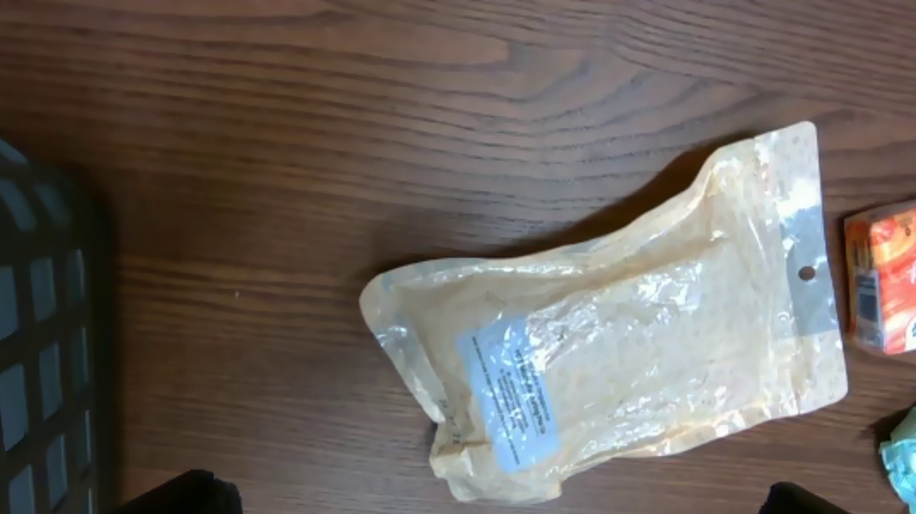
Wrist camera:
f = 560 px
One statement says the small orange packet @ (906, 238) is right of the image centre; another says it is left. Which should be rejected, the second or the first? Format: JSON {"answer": "the second"}
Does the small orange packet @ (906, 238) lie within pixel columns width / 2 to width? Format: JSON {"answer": "yes"}
